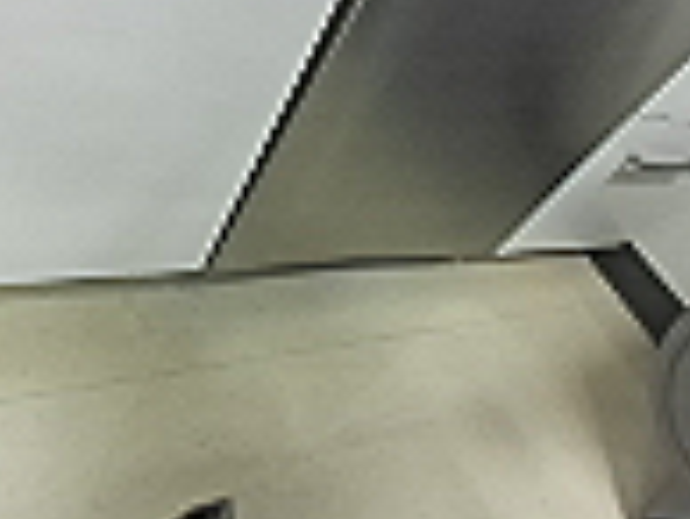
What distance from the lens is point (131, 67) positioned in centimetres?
57.2

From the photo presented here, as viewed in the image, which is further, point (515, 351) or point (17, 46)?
point (515, 351)

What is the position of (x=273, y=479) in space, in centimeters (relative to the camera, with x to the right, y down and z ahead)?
(-9.3, 28.8, 84.4)

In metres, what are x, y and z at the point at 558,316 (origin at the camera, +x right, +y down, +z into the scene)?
(0.463, 0.124, 1.423)

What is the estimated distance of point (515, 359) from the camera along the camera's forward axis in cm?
125.2

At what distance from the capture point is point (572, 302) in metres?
1.49

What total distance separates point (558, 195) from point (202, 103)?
0.76 meters

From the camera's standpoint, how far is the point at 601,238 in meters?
1.49

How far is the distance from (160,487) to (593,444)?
80.5 centimetres

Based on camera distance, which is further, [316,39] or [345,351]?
[345,351]

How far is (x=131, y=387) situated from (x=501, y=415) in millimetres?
630

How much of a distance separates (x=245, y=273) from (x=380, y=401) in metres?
0.30

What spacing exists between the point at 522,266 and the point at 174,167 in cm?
99.6

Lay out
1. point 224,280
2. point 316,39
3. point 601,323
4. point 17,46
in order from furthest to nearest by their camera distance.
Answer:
1. point 601,323
2. point 224,280
3. point 316,39
4. point 17,46

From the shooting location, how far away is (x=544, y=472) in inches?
42.91

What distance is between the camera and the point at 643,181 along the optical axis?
4.228 ft

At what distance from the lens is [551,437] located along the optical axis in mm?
1156

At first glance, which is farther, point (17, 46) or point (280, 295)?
point (280, 295)

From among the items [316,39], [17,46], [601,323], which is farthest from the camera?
[601,323]

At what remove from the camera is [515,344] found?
1.28 meters

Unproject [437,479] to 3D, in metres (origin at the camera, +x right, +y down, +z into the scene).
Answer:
(0.137, 0.329, 0.970)

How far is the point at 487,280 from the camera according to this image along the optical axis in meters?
1.38

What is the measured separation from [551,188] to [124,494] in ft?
2.76
